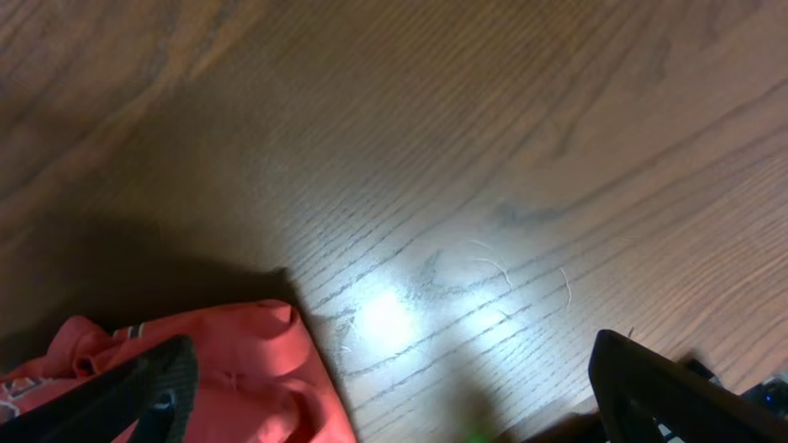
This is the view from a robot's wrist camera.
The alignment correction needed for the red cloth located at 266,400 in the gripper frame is 3.3 in to the left and 6.0 in down.
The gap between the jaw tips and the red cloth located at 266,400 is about 8.3 in.
